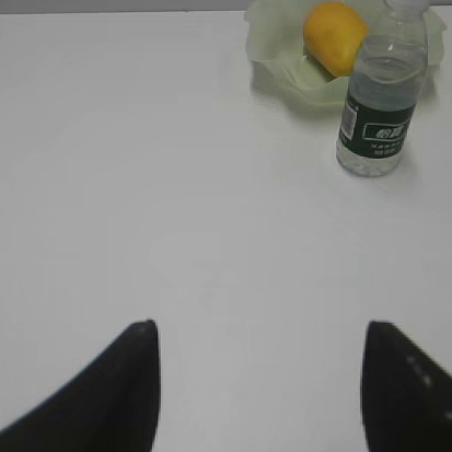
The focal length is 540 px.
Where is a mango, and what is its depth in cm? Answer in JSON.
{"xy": [334, 36], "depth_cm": 55.5}
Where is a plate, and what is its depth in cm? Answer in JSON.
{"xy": [274, 27], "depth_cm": 59.6}
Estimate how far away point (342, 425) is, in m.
0.337
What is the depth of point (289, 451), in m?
0.326
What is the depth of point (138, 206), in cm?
45.8
